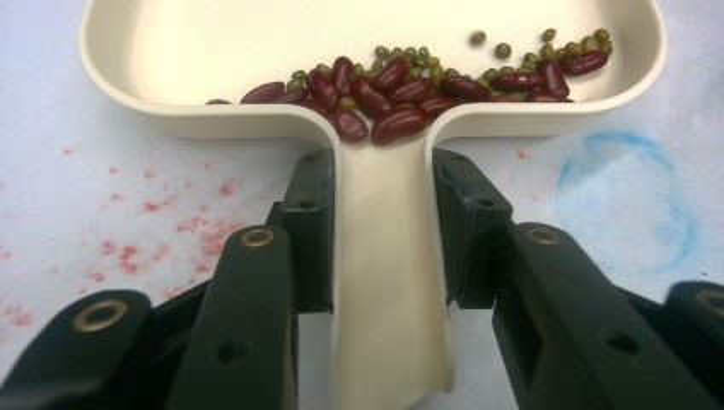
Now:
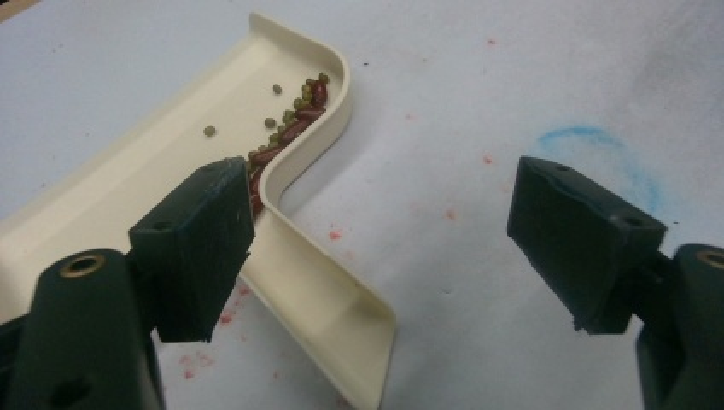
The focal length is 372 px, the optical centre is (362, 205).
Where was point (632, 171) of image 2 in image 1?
[675, 203]
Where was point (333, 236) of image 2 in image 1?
hidden
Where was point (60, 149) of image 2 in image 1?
out of view
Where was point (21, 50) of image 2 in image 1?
out of view
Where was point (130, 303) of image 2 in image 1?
on the gripper
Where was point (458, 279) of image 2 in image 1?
hidden
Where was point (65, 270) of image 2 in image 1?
on the gripper
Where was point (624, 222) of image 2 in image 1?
on the gripper
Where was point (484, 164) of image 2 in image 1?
[516, 158]
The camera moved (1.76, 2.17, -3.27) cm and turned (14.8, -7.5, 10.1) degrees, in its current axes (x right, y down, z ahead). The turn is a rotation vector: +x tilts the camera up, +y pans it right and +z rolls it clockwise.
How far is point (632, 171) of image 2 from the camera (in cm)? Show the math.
Same point in image 1: (675, 203)
Lens distortion: small
Without the rotation = (675, 203) rotated by (-14.8, 7.5, -10.1) degrees = (777, 238)
Parallax in x = 777 − 632 = 145 px
Pixels from centre = 777 − 362 = 415 px
Depth = (focal length × move right − pixels from centre × move ahead) ÷ parallax = (372 × 1.76 − 415 × (-3.27)) ÷ 145 = (654.72 − (-1357.05)) ÷ 145 = 2011.77 ÷ 145 = 13.9 cm
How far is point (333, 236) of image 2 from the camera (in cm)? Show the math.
Same point in image 1: hidden, so can't triangulate
Estimated depth ≈ 14.6 cm
